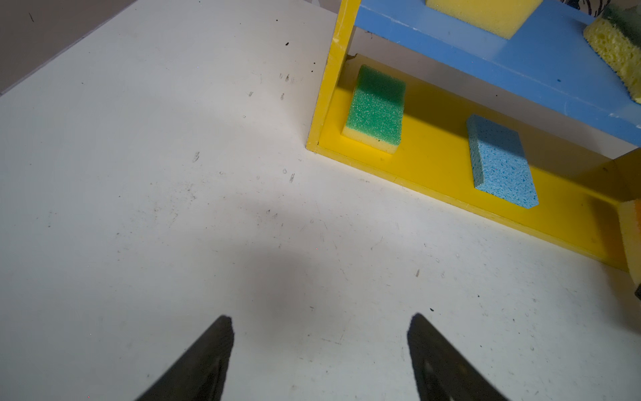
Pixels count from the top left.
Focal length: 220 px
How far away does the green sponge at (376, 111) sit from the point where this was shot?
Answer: 0.274 meters.
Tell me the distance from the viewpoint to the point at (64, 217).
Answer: 0.182 meters.
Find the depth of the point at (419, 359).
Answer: 0.086 meters.
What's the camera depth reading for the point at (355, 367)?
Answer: 0.179 meters.
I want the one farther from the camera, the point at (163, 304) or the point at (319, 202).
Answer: The point at (319, 202).
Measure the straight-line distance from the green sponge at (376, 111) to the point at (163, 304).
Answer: 0.275 meters.
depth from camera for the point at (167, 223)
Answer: 0.197 meters.
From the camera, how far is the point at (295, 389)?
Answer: 0.165 meters.
